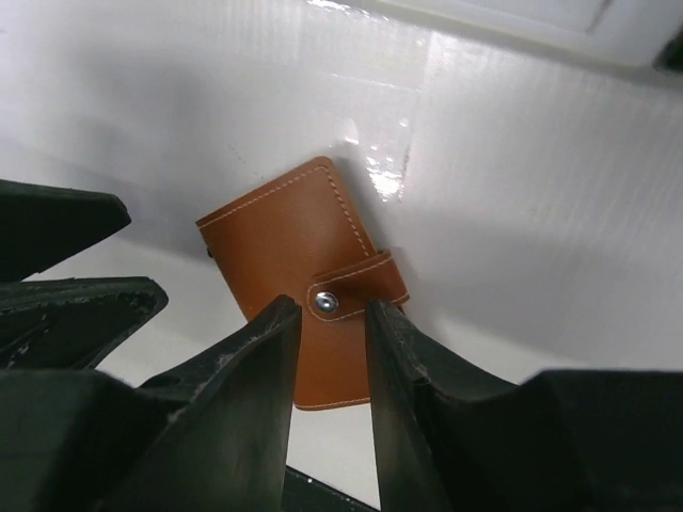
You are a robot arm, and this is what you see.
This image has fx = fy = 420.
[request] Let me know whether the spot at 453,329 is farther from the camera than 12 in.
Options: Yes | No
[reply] No
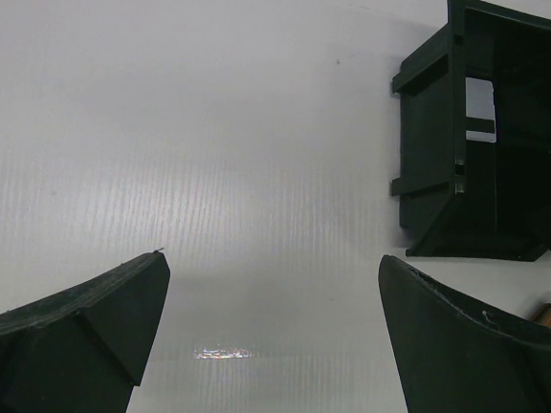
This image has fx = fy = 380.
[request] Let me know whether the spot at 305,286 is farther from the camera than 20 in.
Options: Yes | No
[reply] No
